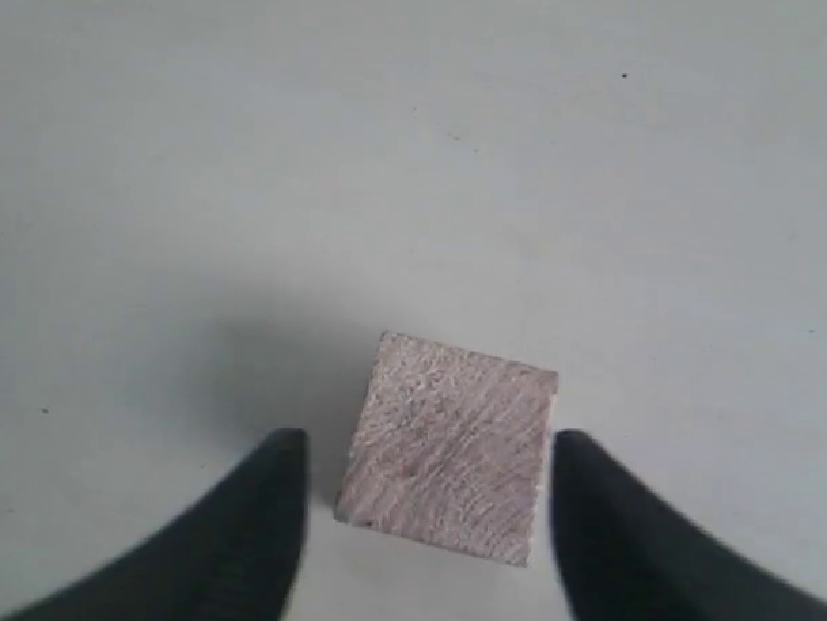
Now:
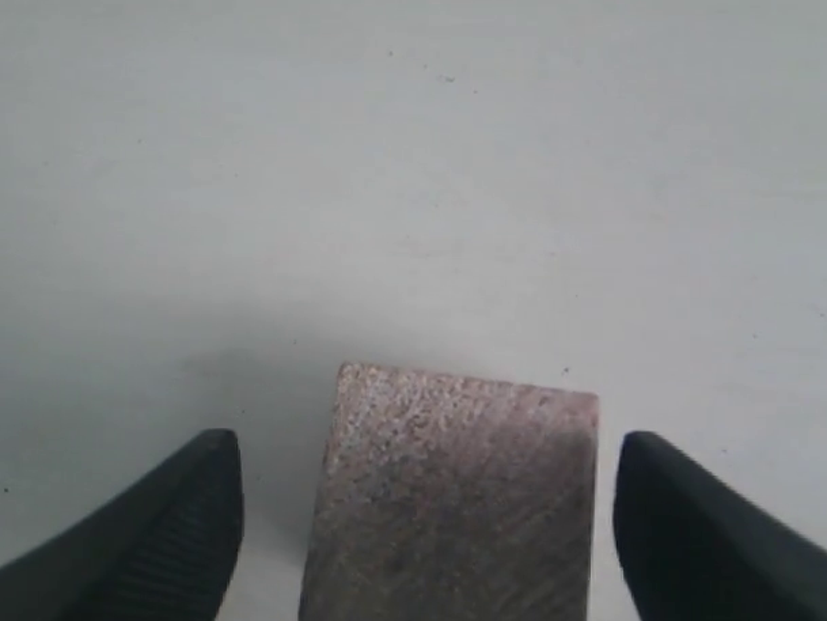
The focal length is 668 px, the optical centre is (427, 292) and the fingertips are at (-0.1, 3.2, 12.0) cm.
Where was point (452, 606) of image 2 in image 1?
[447, 502]
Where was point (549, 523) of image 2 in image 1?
[518, 454]
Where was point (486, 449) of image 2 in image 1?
[481, 400]
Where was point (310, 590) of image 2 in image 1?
[346, 484]
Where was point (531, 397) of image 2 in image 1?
[514, 370]
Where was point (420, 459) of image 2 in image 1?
[434, 403]
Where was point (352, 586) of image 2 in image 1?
[377, 484]
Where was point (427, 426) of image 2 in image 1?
[441, 381]
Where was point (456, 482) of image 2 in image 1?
[458, 421]
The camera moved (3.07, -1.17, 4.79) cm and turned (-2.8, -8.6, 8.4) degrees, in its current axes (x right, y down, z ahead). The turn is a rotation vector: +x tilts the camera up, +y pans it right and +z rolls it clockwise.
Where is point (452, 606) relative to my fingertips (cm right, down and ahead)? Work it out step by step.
Match in image 1: (447, 502)
Lens distortion: small
Corrected for the turn = (447, 502) rotated by (2.8, 8.6, -8.4) degrees = (576, 458)
Shift in y = 458 - 606 = -148 px
Pixels from centre = 458 - 292 = 166 px
Depth = (focal length * move down - pixels from centre * move ahead) / shift = (668 * (-1.17) - 166 * 4.79) / (-148) = (-781.56 - 795.14) / (-148) = -1576.7 / (-148) = 10.7 cm
Right of the camera = (x - centre x) * depth / focal length = (452 - 427) * 10.7 / 668 = 0.4 cm
Down from the camera = (y - centre y) * depth / focal length = (606 - 292) * 10.7 / 668 = 5.0 cm
From the fingertips = (right, down, depth) - fingertips = (0.4, 5.0, 10.7) - (-0.1, 3.2, 12.0) = (0.5, 1.8, -1.3) cm
Between the fingers? maybe
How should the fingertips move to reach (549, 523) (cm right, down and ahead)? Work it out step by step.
Match in image 1: (518, 454)
Lens distortion: small
Corrected for the turn = (518, 454) rotated by (2.8, 8.6, -8.4) degrees = (642, 402)
Shift in y = 402 - 523 = -121 px
Pixels from centre = 402 - 292 = 110 px
Depth = (focal length * move down - pixels from centre * move ahead) / shift = (668 * (-1.17) - 110 * 4.79) / (-121) = (-781.56 - 526.9) / (-121) = -1308.46 / (-121) = 10.8 cm
Right of the camera = (x - centre x) * depth / focal length = (549 - 427) * 10.8 / 668 = 2.0 cm
Down from the camera = (y - centre y) * depth / focal length = (523 - 292) * 10.8 / 668 = 3.7 cm
From the fingertips = (right, down, depth) - fingertips = (2.0, 3.7, 10.8) - (-0.1, 3.2, 12.0) = (2.1, 0.5, -1.2) cm
Between the fingers? yes
